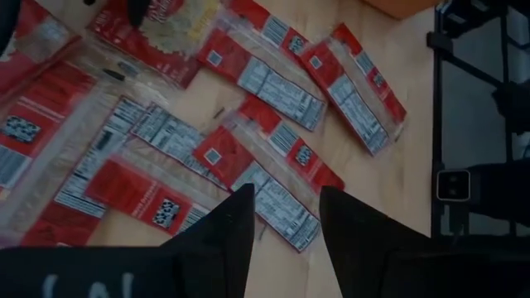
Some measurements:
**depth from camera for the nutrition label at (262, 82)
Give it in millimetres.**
308 mm

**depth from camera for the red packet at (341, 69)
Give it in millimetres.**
343 mm

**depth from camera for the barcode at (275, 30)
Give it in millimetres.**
322 mm

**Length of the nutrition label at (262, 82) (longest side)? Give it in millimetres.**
108 mm

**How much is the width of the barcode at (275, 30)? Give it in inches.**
1.1 in

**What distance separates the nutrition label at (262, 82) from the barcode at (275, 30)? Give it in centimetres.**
7.0 cm

